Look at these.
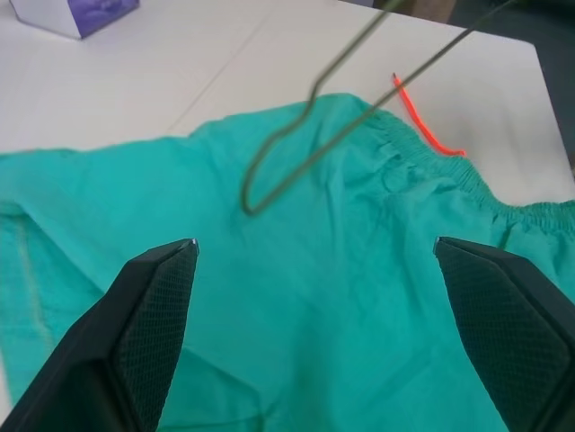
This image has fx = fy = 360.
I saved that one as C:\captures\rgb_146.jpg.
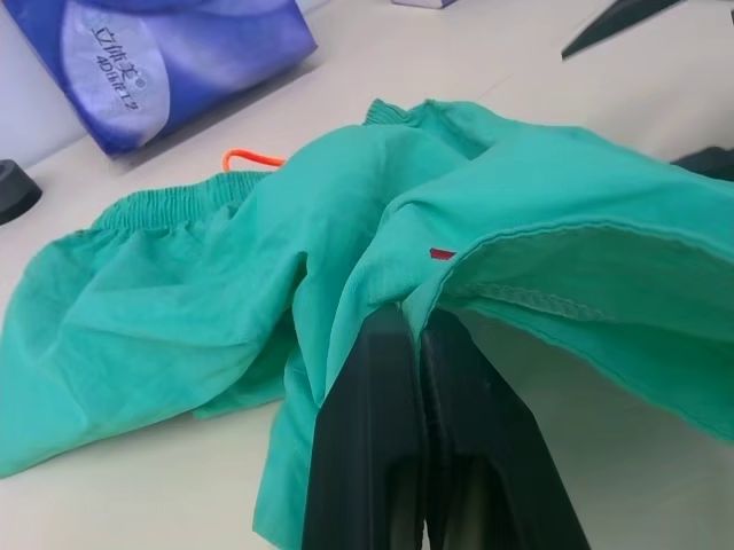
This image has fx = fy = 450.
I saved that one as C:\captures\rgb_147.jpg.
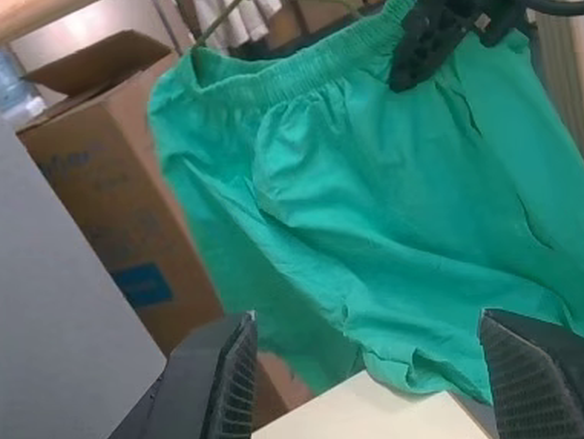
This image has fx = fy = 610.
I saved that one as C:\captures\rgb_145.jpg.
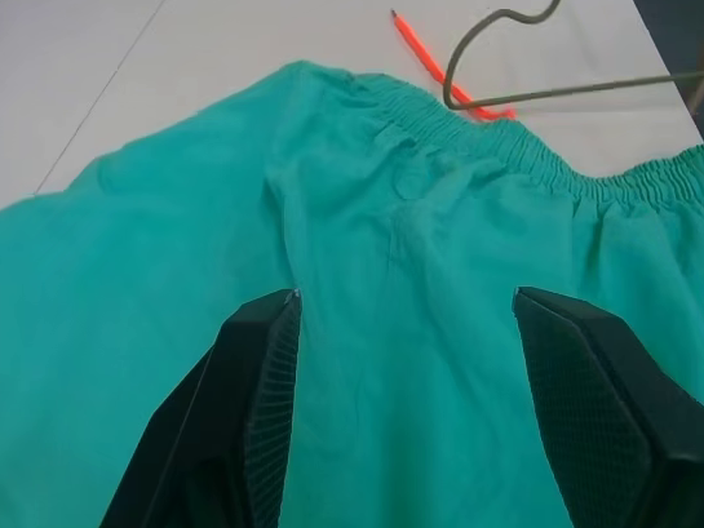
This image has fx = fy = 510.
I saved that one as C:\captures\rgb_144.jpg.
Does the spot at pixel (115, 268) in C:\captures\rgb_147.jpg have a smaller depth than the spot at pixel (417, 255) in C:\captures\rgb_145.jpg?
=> Yes.
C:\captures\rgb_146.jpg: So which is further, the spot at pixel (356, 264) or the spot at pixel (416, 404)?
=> spot at pixel (356, 264)
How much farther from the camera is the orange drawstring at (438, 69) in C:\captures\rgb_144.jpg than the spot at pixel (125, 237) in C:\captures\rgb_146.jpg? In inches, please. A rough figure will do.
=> 5
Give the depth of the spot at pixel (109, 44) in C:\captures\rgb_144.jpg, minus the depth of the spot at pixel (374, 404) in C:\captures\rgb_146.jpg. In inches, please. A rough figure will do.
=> 7
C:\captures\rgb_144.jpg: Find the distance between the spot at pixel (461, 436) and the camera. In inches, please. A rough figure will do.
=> 7
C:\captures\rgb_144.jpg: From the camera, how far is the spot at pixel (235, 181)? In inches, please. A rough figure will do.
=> 10
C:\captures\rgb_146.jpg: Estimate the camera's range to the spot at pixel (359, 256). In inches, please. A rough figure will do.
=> 9
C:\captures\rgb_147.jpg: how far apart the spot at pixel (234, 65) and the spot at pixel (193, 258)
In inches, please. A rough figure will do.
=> 11
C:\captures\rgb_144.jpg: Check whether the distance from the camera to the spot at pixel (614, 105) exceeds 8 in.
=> Yes.
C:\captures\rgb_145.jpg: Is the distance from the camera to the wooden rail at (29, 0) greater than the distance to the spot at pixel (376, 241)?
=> No.
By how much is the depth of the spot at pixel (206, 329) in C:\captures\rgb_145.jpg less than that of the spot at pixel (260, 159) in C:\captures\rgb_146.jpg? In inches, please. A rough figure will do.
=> 7
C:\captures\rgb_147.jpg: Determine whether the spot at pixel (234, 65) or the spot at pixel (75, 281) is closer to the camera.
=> spot at pixel (75, 281)
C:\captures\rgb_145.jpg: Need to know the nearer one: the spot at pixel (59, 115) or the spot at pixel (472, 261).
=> spot at pixel (472, 261)
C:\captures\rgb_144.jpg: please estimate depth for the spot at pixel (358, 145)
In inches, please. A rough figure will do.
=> 10
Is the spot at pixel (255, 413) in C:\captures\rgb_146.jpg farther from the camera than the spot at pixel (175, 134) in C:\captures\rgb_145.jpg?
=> No.
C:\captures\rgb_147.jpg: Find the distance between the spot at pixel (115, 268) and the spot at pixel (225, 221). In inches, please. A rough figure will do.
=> 2
